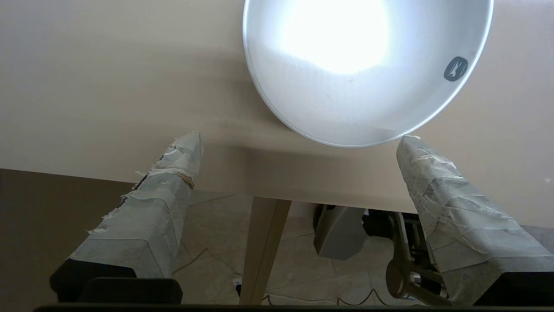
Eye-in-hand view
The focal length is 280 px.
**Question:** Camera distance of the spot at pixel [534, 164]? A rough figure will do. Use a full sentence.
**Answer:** The z-distance from the camera to the spot at pixel [534, 164] is 24cm.

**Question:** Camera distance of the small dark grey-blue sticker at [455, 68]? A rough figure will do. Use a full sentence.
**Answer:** The z-distance from the camera to the small dark grey-blue sticker at [455, 68] is 14cm.

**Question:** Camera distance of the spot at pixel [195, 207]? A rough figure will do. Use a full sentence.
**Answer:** The z-distance from the camera to the spot at pixel [195, 207] is 132cm.

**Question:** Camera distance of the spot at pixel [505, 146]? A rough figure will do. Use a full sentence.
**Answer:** The z-distance from the camera to the spot at pixel [505, 146] is 23cm.

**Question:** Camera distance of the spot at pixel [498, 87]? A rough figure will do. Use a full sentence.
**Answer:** The z-distance from the camera to the spot at pixel [498, 87] is 21cm.

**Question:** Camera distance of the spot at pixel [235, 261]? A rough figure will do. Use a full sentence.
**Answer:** The z-distance from the camera to the spot at pixel [235, 261] is 146cm.

